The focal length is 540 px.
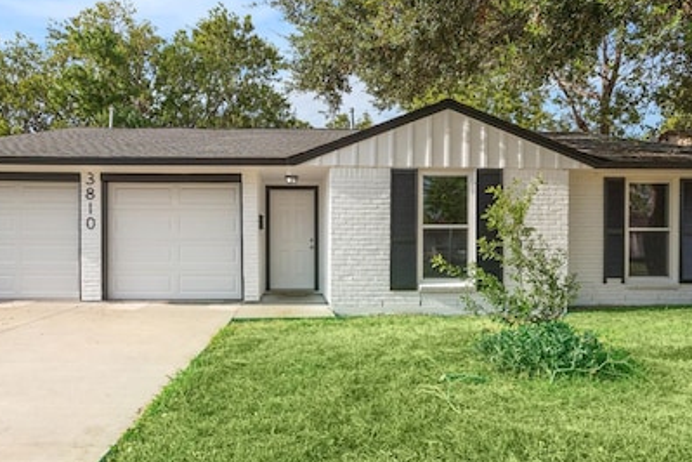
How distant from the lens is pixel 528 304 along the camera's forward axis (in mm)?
5485

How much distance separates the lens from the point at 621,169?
10.2 m

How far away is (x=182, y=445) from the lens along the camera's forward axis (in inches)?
126

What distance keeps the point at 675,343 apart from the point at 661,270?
4.74 m

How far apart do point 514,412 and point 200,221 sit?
24.9ft

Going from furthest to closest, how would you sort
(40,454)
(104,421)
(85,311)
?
(85,311), (104,421), (40,454)

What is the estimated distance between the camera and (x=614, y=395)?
14.2 ft

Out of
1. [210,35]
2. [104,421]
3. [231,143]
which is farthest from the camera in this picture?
[210,35]

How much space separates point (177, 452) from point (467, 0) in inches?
323

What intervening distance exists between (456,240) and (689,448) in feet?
19.0

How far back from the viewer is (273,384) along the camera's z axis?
4518 millimetres

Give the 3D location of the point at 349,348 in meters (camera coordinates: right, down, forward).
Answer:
(0.02, 1.30, 6.01)

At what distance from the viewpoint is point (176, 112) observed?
24750mm

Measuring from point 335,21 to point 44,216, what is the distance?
6675 millimetres

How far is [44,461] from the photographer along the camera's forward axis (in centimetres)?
307

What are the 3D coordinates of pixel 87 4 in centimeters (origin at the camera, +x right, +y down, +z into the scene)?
(-1206, -1052, 2439)

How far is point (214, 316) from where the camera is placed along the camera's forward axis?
328 inches

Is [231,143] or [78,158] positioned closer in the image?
[78,158]

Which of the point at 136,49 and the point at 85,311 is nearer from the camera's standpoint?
the point at 85,311

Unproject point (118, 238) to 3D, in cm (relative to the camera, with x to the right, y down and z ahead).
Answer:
(-436, 15, 1004)

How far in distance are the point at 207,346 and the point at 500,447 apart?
3.78 metres

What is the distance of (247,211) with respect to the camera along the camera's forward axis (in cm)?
995
